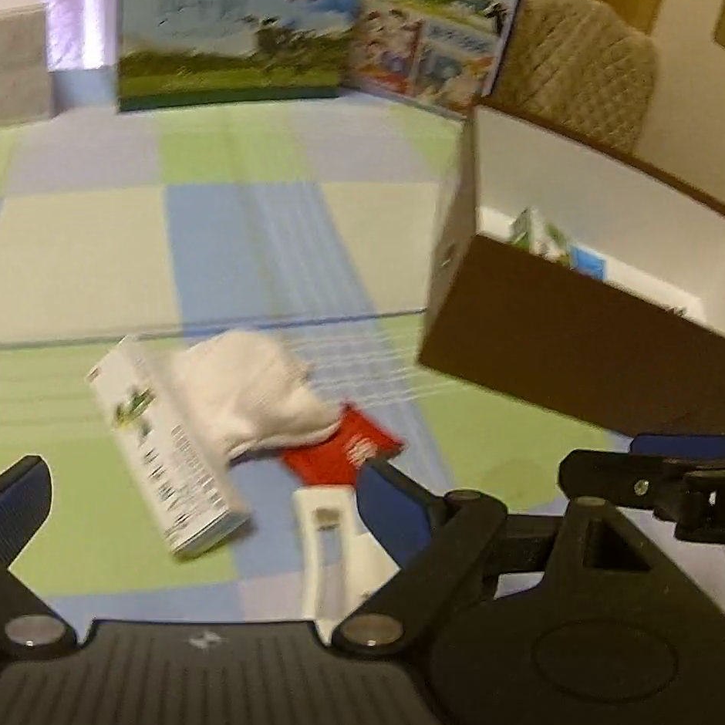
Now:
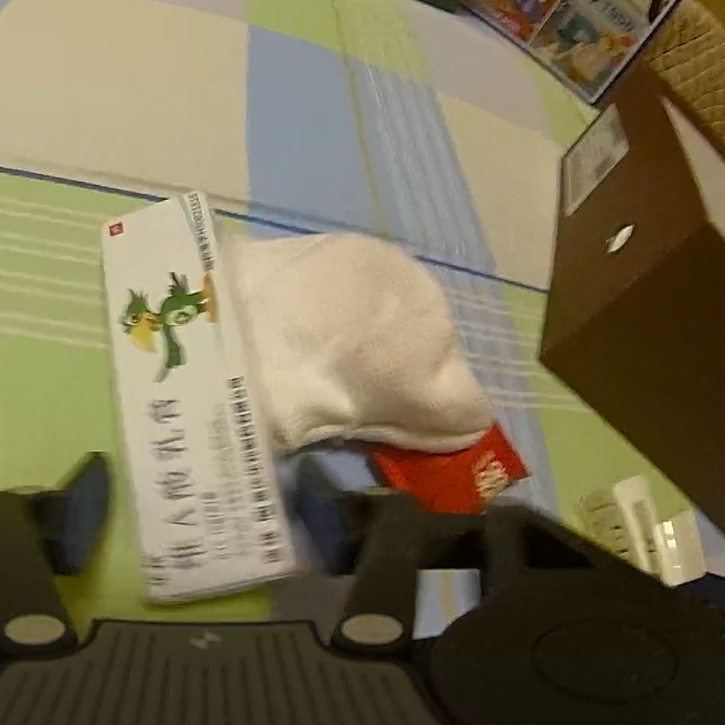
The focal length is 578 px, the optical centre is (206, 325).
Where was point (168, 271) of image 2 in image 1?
[130, 385]
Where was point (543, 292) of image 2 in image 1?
[421, 312]
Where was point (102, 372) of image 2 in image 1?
[111, 446]
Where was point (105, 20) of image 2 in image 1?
[64, 218]
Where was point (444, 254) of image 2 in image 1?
[329, 313]
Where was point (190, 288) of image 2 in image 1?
[142, 390]
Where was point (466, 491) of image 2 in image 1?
[344, 464]
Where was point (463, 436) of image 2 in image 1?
[324, 428]
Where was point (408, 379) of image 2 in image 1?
[271, 404]
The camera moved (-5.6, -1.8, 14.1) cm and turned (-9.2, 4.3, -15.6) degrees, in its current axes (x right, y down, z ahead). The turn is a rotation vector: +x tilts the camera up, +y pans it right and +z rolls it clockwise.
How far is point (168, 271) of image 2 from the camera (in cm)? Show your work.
Match in image 1: (130, 385)
Lens distortion: small
Without the rotation = (130, 385) rotated by (9.2, -4.3, 15.6) degrees = (85, 264)
Disparity in x = 85 − 168 = -83 px
Pixels from centre = 85 − 206 = -121 px
Depth = (focal length × move right − pixels from centre × move ahead) / disparity = (578 × (-5.6) − (-121) × 14.1) / (-83) = (-3236.8 − (-1706.1)) / (-83) = -1530.7 / (-83) = 18.4 cm
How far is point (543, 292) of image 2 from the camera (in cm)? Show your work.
Match in image 1: (421, 312)
Lens distortion: too large to triangulate
Depth ≈ 29.4 cm
